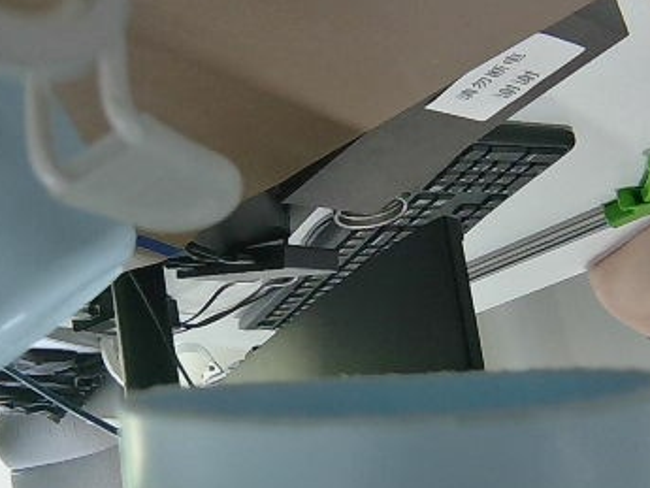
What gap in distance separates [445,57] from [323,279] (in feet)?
1.617

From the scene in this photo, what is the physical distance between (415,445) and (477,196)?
2.054 ft

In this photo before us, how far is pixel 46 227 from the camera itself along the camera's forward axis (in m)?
0.154

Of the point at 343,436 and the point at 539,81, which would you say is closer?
the point at 343,436

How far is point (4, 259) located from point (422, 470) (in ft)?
0.270

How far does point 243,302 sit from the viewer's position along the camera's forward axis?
0.930 meters

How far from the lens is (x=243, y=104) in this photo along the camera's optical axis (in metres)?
0.399

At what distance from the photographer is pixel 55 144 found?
12.3cm

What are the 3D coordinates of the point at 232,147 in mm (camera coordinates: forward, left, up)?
(433, 46, 48)

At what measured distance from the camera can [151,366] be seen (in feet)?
2.108

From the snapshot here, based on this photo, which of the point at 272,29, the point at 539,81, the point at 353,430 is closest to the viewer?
the point at 353,430

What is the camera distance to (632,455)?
6.79 inches

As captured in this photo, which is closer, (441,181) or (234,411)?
(234,411)

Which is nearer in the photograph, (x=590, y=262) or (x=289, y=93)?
(x=289, y=93)

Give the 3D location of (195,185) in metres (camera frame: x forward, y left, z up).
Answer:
(0.123, 0.018, 0.008)

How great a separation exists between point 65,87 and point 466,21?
0.559 ft

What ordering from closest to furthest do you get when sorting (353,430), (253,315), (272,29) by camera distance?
(353,430) < (272,29) < (253,315)

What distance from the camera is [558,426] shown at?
0.535 ft

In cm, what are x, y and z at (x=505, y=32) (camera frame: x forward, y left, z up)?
(38.4, -7.9, 9.3)

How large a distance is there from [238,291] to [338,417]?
75.0 centimetres

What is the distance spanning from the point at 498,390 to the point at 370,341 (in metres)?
0.363

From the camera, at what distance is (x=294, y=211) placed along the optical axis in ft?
2.409

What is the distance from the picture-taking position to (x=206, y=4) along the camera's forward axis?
0.331 metres
